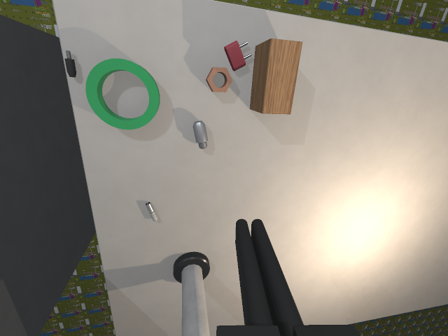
How far is it from the fingertips to the battery at [151, 211]?
336 millimetres
Left or right: which way must the jaws travel to line up with the block at [274, 75]?
right
Along the approach direction, how far is the block at [274, 75] past the fingertips?
217 millimetres
How much should the hand move in the plane at right angles to the fingers to point right at the plug at [200, 134]?
left by 56 millimetres, then up by 47 millimetres
Looking down the gripper's axis, how far ahead of the tips is the plug at [200, 134]?
253 millimetres
